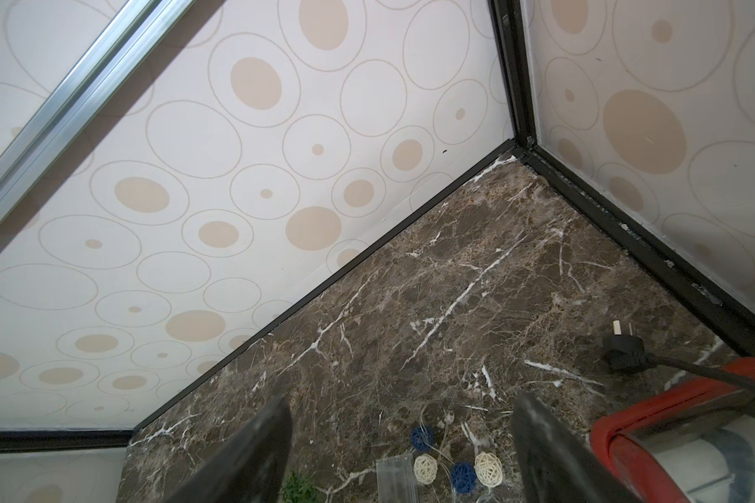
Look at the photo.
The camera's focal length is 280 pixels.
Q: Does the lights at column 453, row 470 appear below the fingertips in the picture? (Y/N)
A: Y
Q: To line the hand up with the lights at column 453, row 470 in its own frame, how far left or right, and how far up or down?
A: right by 64 mm, then down by 295 mm
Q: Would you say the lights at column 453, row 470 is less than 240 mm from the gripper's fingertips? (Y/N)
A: N
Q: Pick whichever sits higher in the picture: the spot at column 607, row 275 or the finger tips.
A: the spot at column 607, row 275
